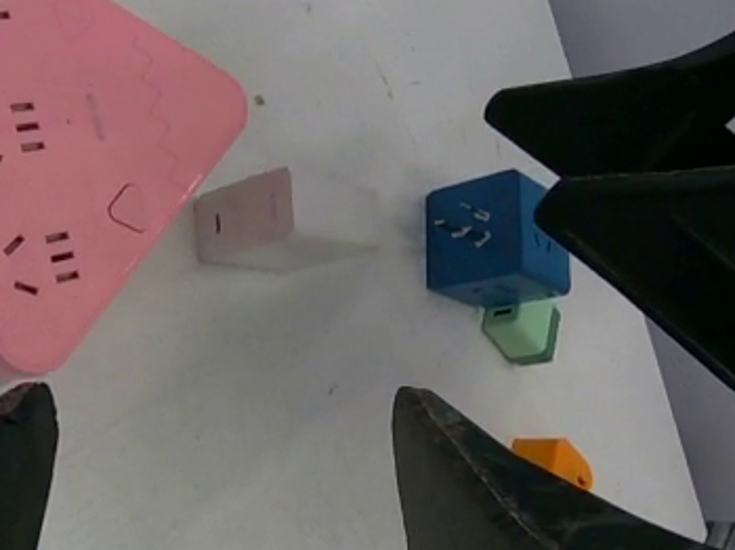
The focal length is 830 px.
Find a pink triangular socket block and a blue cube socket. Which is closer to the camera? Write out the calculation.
Pink triangular socket block: pixel (64, 127), depth ~ 26.3 cm
Blue cube socket: pixel (488, 257), depth ~ 44.3 cm
Depths: 26.3 < 44.3
Answer: pink triangular socket block
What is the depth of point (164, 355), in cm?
32.7
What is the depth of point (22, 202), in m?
0.253
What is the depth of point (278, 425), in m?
0.367
